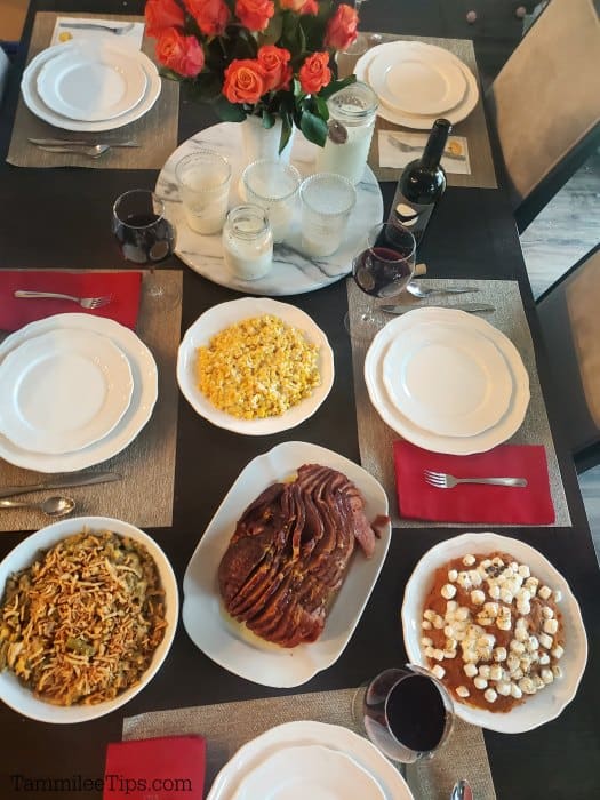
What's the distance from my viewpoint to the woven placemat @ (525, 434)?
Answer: 1.401m
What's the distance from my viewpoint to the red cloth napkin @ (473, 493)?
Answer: 1.333m
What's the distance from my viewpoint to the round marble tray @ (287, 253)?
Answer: 1.519m
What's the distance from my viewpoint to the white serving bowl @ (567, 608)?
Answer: 1.238m
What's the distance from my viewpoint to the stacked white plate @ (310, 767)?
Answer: 1.108m
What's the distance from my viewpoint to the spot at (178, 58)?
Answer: 1.224m
